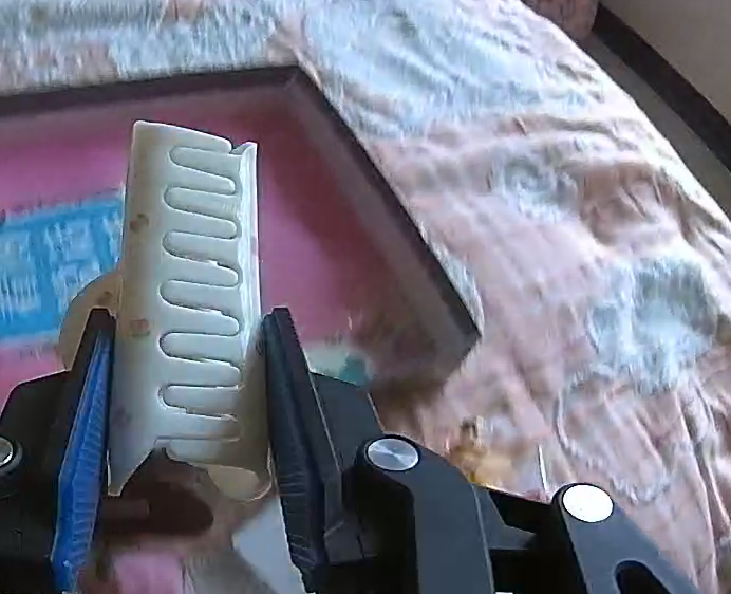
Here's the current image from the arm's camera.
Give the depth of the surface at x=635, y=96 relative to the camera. Looks like 164.6 centimetres.
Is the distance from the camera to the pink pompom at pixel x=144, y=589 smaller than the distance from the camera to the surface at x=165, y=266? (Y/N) N
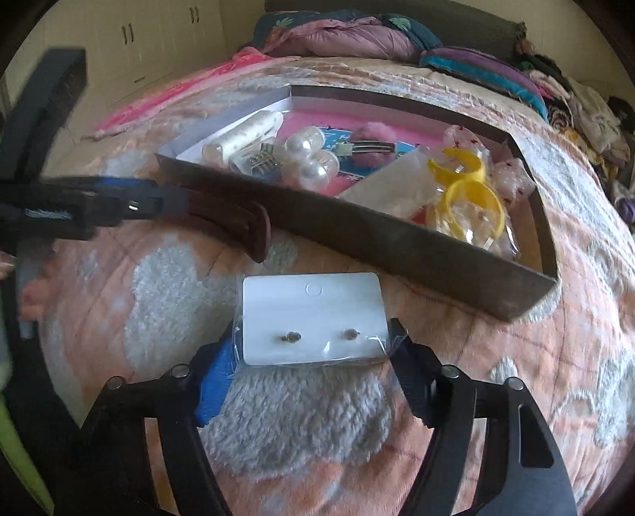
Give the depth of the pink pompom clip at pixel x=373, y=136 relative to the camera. Looks like 16.8 centimetres.
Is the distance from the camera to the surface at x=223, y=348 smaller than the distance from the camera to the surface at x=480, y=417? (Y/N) N
